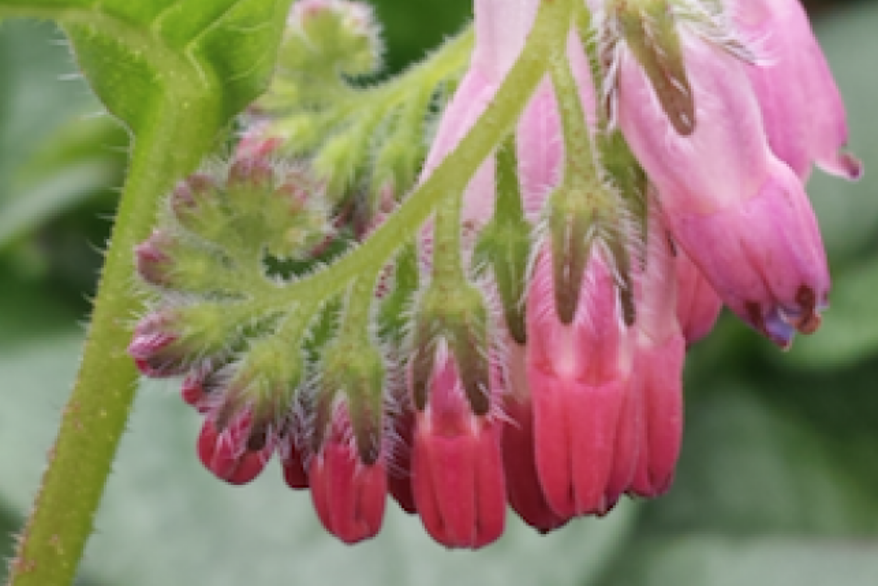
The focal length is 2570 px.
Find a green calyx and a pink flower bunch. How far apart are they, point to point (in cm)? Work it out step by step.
Green calyx: pixel (507, 243), depth ≈ 11.8 cm
Pink flower bunch: pixel (548, 250), depth ≈ 11.4 cm
Difference in the image plane ≈ 0.2 cm
Depth difference = 11.8 − 11.4 = 0.4 cm
Straight-line distance = √(difference in the image plane² + depth difference²) = √(0.2² + 0.4²) = 0.4 cm
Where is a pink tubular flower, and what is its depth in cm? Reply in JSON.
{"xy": [772, 3], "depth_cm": 12.0}
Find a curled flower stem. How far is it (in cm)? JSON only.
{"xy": [544, 32], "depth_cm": 11.5}
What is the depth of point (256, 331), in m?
0.119
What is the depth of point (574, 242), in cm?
11.3
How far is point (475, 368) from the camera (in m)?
0.115
